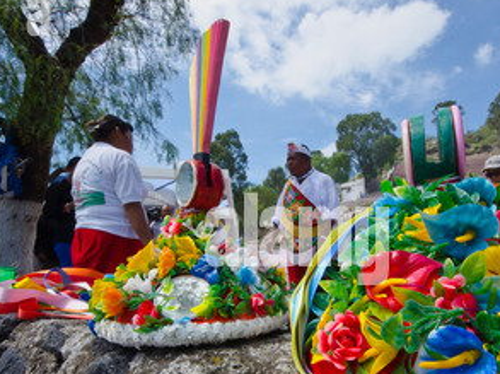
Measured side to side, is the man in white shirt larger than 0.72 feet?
Yep
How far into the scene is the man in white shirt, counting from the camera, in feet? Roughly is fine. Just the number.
13
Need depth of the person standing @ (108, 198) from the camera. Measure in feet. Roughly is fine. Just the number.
9
